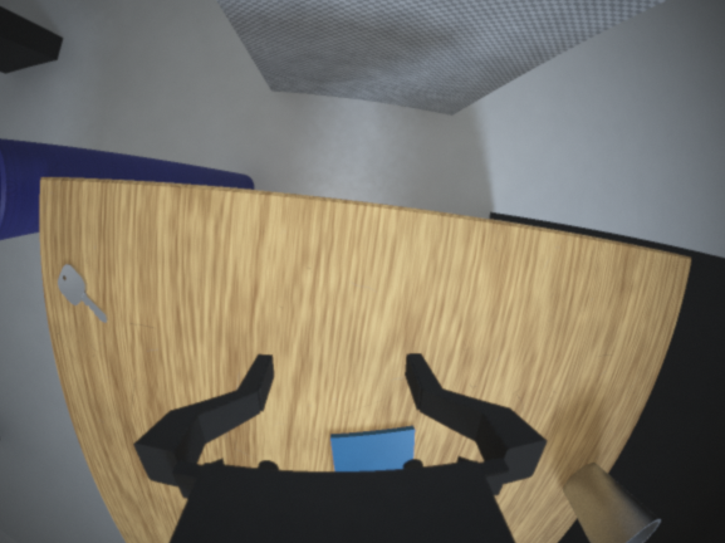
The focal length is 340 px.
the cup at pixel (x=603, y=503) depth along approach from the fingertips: 7 millimetres
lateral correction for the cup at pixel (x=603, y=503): Right
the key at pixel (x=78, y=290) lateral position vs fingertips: 191 millimetres left
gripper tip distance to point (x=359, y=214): 90 millimetres
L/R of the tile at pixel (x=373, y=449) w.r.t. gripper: Right
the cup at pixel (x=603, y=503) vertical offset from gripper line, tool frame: 204 millimetres down
